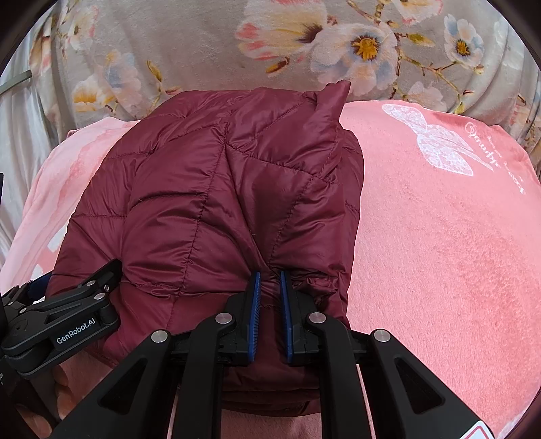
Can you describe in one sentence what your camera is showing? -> A bunched-up, padded maroon garment sits on a soft pink cover in front of a floral-patterned backdrop, with black gripper parts in the foreground.
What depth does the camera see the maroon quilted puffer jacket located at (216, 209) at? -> 0.113m
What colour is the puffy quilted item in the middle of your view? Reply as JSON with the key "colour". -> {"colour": "maroon"}
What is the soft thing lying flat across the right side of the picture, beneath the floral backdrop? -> It is a soft, fuzzy blanket with a white printed design.
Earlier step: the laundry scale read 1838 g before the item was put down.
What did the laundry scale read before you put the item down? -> 1838 g
